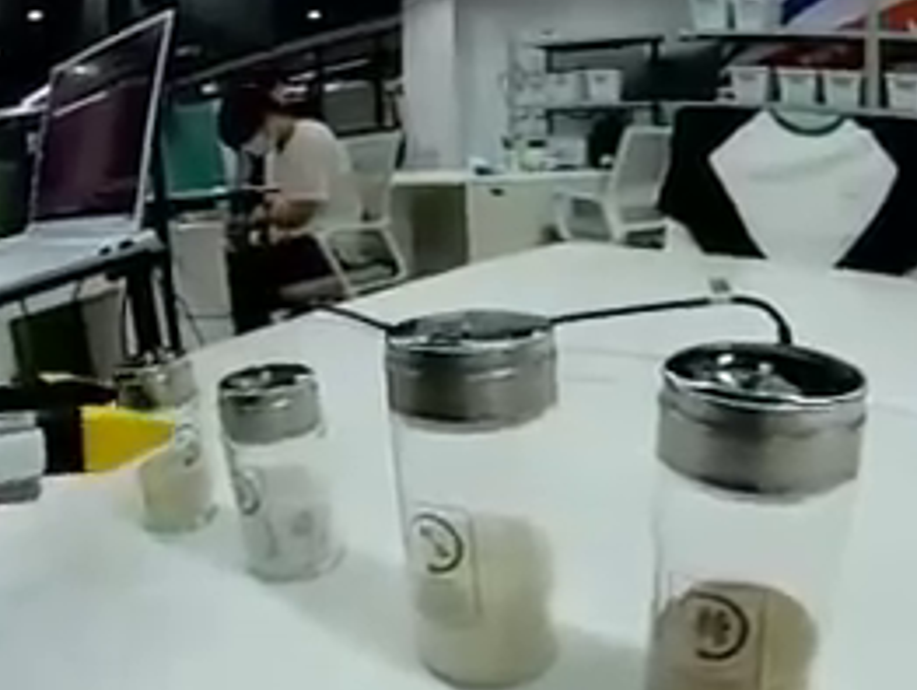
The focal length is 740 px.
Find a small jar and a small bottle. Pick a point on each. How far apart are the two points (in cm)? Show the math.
Small jar: pixel (757, 418), depth ≈ 16.2 cm
Small bottle: pixel (173, 478), depth ≈ 33.9 cm
Difference in the image plane ≈ 24.3 cm
Depth difference = 33.9 − 16.2 = 17.7 cm
Straight-line distance = √(difference in the image plane² + depth difference²) = √(24.3² + 17.7²) = 30.1 cm
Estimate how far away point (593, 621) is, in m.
0.283
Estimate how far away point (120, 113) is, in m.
0.646
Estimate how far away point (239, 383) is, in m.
0.292
